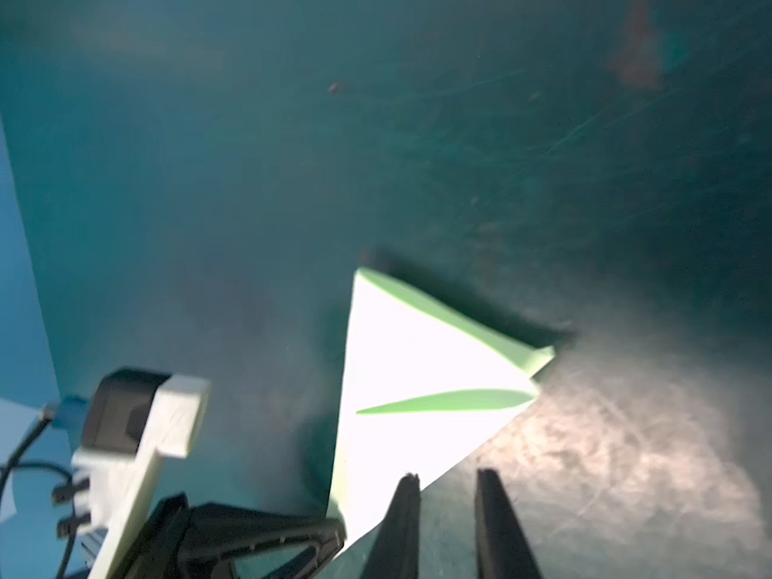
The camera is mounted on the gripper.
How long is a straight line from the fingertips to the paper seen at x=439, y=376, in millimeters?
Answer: Roughly 77 mm
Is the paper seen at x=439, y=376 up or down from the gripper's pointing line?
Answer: Down
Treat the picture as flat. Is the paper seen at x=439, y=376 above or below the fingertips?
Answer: Above
